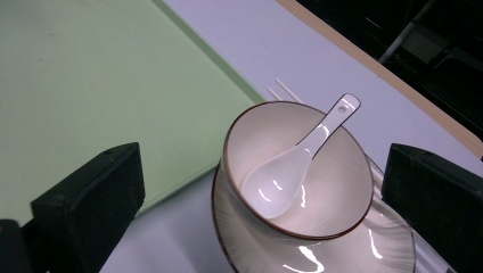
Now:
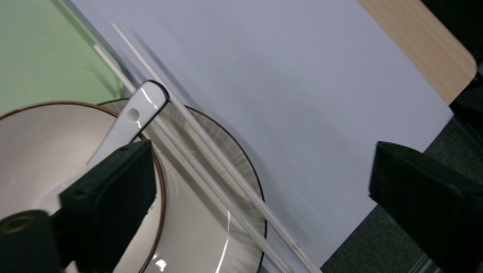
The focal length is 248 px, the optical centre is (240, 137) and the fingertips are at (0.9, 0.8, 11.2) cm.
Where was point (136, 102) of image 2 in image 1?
[342, 103]
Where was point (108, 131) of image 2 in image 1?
[320, 121]
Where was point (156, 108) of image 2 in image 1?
[355, 108]
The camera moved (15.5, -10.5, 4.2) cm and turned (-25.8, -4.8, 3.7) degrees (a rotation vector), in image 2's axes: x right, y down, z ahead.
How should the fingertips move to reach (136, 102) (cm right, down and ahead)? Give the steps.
Same point in image 1: (342, 103)
Lens distortion: small
With the camera's turn undone = (342, 103) rotated by (25.8, 4.8, -3.7) degrees = (384, -43)
Disparity in x = 384 − 136 = 248 px
Pixels from centre = 384 − 240 = 144 px
Depth = (focal length × move right − pixels from centre × move ahead) ÷ disparity = (248 × 15.5 − 144 × 4.2) ÷ 248 = (3844 − 604.8) ÷ 248 = 3239.2 ÷ 248 = 13.1 cm
Right of the camera = (x − centre x) × depth ÷ focal length = (136 − 240) × 13.1 ÷ 248 = -5.5 cm
Down from the camera = (y − centre y) × depth ÷ focal length = (102 − 137) × 13.1 ÷ 248 = -1.8 cm
Offset = (right, down, depth) − fingertips = (-5.5, -1.8, 13.1) − (0.9, 0.8, 11.2) = (-6.4, -2.6, 1.9) cm
If I closed now, would that point be between the fingertips? no
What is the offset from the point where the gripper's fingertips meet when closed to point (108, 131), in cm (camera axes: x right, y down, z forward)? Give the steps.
Same point in image 1: (320, 121)
Lens distortion: small
With the camera's turn undone = (320, 121) rotated by (25.8, 4.8, -3.7) degrees = (353, -14)
Disparity in x = 353 − 108 = 245 px
Pixels from centre = 353 − 240 = 113 px
Depth = (focal length × move right − pixels from centre × move ahead) ÷ disparity = (248 × 15.5 − 113 × 4.2) ÷ 245 = (3844 − 474.6) ÷ 245 = 3369.4 ÷ 245 = 13.8 cm
Right of the camera = (x − centre x) × depth ÷ focal length = (108 − 240) × 13.8 ÷ 248 = -7.3 cm
Down from the camera = (y − centre y) × depth ÷ focal length = (131 − 137) × 13.8 ÷ 248 = -0.3 cm
Offset = (right, down, depth) − fingertips = (-7.3, -0.3, 13.8) − (0.9, 0.8, 11.2) = (-8.2, -1.1, 2.6) cm
If I closed now, would that point be between the fingertips? no
